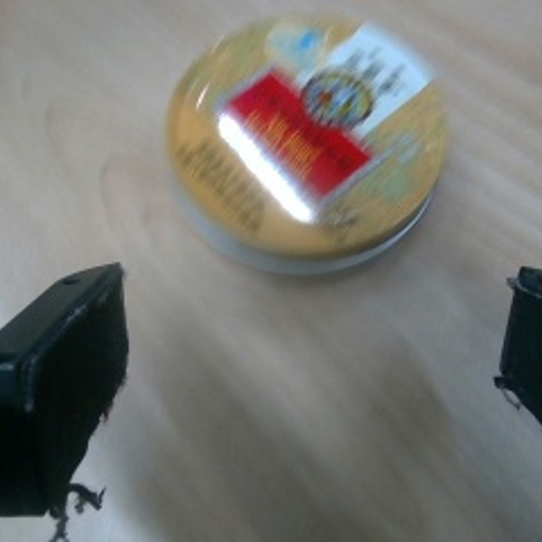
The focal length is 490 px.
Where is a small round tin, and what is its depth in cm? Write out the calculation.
Position in the image: (308, 127)
Edges: (168, 145), (443, 145)
Size in the image = 443 - 168 = 275 px
Physical size: about 6.5 cm
Distance from the camera = focal length * physical size / size in the image = 490 * 6.5 / 275 = 11.6 cm
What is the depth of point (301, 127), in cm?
11.9
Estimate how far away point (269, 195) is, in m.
0.113
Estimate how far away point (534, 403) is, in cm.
8.8
